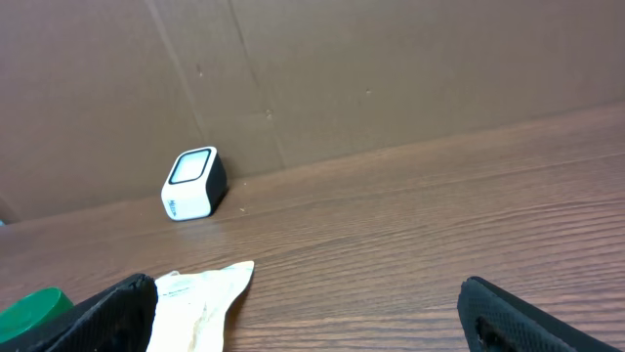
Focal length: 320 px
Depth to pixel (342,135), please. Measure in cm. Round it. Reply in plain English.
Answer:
Relative to the camera, pixel (342,135) sits at a depth of 61cm.
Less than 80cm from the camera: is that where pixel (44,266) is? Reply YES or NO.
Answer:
YES
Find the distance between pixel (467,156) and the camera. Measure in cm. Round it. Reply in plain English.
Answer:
Looking through the camera, pixel (467,156) is about 50cm away.
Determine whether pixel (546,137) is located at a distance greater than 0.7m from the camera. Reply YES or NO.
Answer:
NO
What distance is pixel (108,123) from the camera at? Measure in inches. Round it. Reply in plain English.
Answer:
From the lens, pixel (108,123) is about 26in away.
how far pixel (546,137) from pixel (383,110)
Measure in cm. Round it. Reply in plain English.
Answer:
Straight-line distance, pixel (546,137) to pixel (383,110): 26cm.
